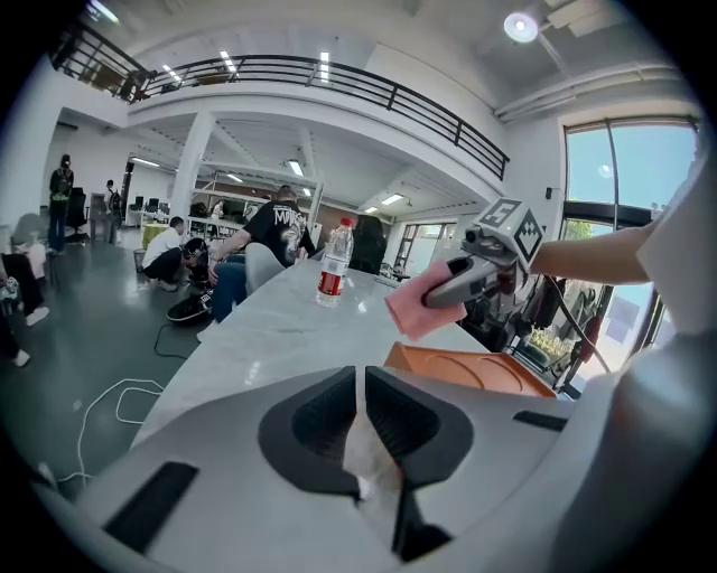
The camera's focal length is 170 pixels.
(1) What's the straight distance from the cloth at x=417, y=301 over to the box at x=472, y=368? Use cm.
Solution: Somewhere around 12.6 cm.
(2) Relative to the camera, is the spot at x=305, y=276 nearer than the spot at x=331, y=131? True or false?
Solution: True.
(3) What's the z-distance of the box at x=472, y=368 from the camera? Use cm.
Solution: 19.6 cm from the camera.
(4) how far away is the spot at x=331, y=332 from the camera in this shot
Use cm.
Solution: About 32.5 cm from the camera.
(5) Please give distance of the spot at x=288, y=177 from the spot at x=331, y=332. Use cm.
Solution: About 253.3 cm, straight-line.
